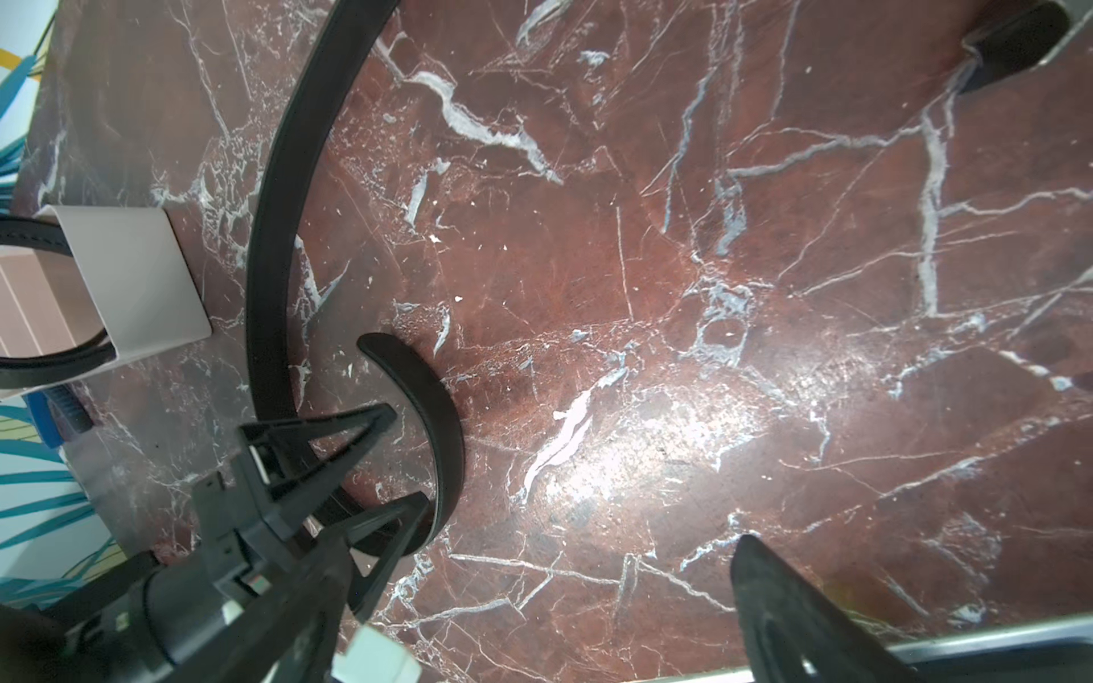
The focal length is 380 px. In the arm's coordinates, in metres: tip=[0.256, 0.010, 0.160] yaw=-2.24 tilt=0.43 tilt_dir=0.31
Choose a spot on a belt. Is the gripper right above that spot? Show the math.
Belt: at (278, 207)
Going straight down, the gripper lands at: (627, 369)
Error right in the image ≈ -0.261 m
Error up in the image ≈ 0.091 m
Image right, in the arm's axes = (cos(yaw), sin(yaw)) = (cos(-2.24), sin(-2.24)) = (-0.620, -0.784)
Image up, in the arm's axes = (-sin(yaw), cos(yaw)) = (0.784, -0.620)
Move = error right × image right + error up × image up = -0.261 × (-0.620, -0.784) + 0.091 × (0.784, -0.620) = (0.233, 0.148) m
New position = tip + move = (0.256, 0.010) + (0.233, 0.148) = (0.489, 0.158) m
Distance to move = √(0.233² + 0.148²) = 0.276 m
Lined up (within 0.02 m)? 0.276 ≥ 0.02, so no
